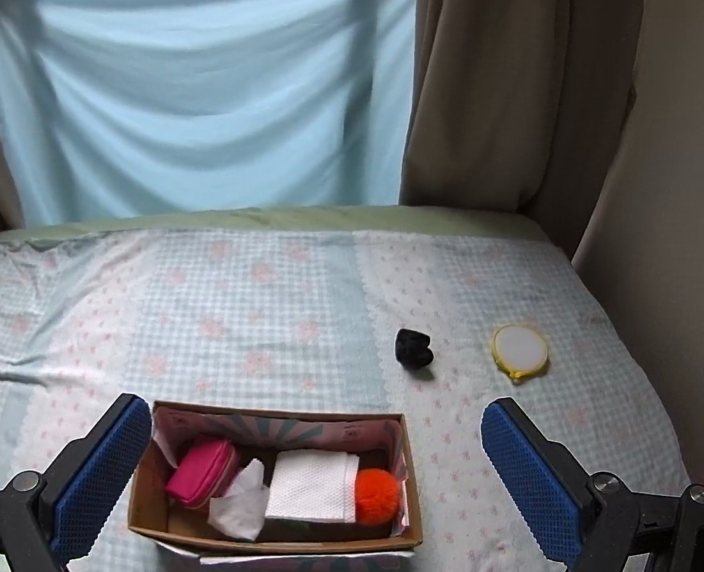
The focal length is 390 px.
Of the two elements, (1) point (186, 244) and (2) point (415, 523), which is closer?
(2) point (415, 523)

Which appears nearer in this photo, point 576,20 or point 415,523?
point 415,523

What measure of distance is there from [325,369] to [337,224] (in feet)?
1.288

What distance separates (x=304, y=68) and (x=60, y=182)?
0.857 metres

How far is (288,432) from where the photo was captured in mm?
476

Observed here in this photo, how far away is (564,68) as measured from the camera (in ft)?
2.502

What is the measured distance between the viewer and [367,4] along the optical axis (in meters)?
0.824

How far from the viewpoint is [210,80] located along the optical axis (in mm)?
898

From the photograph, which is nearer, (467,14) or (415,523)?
(415,523)

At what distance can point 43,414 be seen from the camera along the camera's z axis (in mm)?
481

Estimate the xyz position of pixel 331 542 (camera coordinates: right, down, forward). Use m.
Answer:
(-0.019, 0.317, 0.414)

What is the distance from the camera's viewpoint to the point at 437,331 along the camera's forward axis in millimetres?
702

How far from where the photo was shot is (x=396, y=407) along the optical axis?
1.924ft

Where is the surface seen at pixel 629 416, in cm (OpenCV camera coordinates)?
(52.2, 23.9, 57.0)

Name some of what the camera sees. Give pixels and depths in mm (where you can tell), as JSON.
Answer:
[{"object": "folded white towel", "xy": [311, 486], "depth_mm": 431}, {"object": "orange pompom", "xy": [378, 494], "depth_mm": 421}, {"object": "black scrunchie", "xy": [412, 347], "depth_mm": 626}, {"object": "cardboard box", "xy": [276, 537]}, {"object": "pink pouch", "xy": [201, 473], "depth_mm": 416}, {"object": "bed", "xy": [254, 304], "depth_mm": 712}]

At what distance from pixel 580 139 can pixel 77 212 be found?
155.2cm

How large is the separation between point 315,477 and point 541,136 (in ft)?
2.978

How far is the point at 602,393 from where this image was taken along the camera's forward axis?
1.999ft
